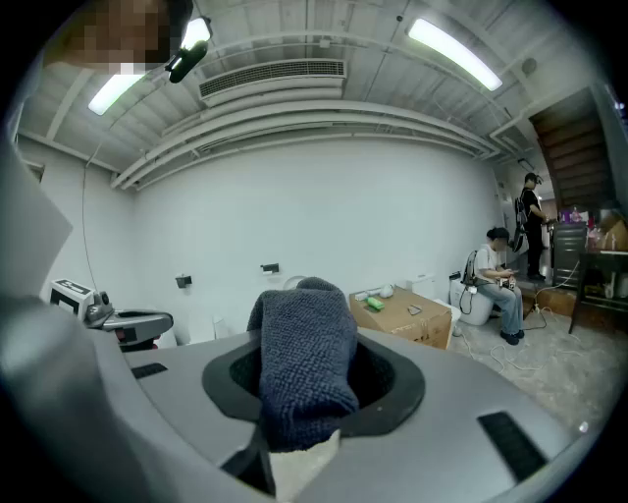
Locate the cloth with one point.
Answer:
(302, 359)

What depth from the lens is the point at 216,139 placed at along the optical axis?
1.097m

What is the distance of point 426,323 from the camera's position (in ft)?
2.525

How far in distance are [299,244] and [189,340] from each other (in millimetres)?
1974

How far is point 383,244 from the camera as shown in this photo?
5.125ft

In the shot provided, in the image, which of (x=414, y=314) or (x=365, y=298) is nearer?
(x=414, y=314)

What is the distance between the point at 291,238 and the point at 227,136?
125.1cm

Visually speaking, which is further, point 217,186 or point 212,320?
point 217,186

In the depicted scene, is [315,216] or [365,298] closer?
[365,298]

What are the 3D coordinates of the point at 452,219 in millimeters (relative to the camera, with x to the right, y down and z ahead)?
(1923, -459, 1615)

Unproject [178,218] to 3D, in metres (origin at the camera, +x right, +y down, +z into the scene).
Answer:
(-1.683, -0.415, 1.419)

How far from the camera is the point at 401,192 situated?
1.562 m

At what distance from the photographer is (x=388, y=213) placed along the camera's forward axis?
1.557 m

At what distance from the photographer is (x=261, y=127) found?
1.146 meters

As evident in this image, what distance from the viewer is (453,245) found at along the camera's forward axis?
5.337ft

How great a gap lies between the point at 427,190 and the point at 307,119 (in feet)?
5.444

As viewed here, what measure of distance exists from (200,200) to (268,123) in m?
1.135

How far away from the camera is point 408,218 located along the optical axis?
157.4 centimetres
